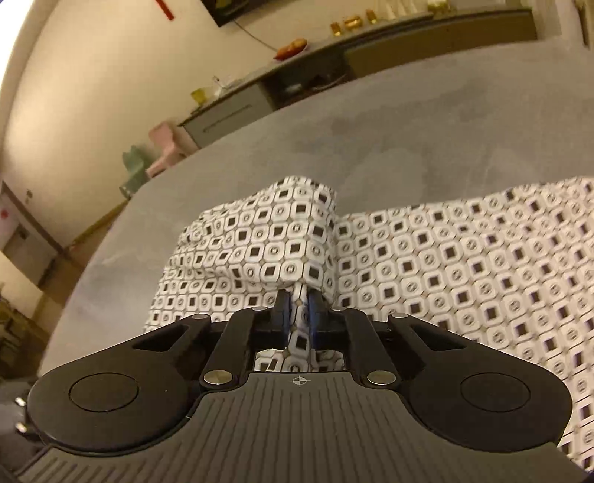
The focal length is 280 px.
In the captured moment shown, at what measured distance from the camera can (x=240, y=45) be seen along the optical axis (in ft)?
4.71

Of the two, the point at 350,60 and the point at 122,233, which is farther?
the point at 350,60

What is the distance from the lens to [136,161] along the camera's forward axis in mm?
2118

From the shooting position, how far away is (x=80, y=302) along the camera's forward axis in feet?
1.43

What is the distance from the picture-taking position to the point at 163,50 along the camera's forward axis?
57.30 inches

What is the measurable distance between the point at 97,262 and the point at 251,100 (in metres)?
1.25

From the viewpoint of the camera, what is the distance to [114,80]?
159.2 centimetres

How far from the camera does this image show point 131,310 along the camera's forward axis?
13.10 inches

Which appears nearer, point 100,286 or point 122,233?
point 100,286

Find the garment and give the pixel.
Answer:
(464, 268)

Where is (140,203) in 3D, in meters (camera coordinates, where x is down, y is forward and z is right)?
(-0.099, 0.663, -0.441)

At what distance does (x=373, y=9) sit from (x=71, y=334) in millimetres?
1910

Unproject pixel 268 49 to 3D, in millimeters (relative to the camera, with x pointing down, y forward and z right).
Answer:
(-1200, 1452, -212)

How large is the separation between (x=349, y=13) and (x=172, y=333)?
1795 mm

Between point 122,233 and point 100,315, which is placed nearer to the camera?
point 100,315

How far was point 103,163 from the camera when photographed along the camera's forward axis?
7.228 feet

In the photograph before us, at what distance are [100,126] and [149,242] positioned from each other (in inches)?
93.56

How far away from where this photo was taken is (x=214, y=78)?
5.221 feet
